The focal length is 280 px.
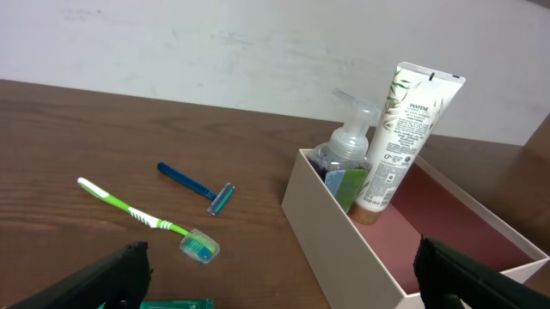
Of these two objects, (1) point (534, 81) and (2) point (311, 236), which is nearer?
(2) point (311, 236)

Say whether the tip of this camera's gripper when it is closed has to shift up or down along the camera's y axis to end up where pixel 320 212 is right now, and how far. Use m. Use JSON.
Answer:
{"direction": "down", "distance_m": 0.025}

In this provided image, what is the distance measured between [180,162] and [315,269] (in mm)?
246

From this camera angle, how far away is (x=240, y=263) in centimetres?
29.3

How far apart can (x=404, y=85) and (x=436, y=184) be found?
150mm

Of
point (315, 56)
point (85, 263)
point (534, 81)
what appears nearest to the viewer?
point (85, 263)

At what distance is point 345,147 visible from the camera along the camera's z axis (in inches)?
12.13

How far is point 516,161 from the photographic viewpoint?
75.0 centimetres

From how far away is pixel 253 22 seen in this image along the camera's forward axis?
526mm

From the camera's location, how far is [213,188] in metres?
0.383

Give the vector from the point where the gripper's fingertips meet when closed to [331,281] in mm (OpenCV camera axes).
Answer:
(52, 87, 170)

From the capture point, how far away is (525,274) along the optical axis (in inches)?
10.00

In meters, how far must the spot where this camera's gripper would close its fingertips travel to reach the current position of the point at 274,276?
0.214

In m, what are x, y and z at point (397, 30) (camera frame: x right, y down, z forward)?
(0.256, -0.267, 0.591)

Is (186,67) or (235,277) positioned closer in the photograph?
(235,277)

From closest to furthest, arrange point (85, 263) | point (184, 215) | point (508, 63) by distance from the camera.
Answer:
point (85, 263)
point (184, 215)
point (508, 63)

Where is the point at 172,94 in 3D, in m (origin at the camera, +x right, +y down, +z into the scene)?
(-0.217, -0.126, 0.575)

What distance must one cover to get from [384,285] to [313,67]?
1.612 ft

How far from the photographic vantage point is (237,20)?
0.519 metres

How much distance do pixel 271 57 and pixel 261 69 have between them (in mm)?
31

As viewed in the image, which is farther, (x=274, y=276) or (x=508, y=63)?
(x=508, y=63)

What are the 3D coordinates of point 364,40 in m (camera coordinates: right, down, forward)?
(0.186, -0.244, 0.590)

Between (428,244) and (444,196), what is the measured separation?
0.313 metres

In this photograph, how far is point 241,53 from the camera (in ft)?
1.822

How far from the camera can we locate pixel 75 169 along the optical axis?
353 mm

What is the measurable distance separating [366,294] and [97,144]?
0.405 m

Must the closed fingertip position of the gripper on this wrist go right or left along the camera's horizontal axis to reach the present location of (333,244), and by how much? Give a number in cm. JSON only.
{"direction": "right", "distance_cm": 5.3}
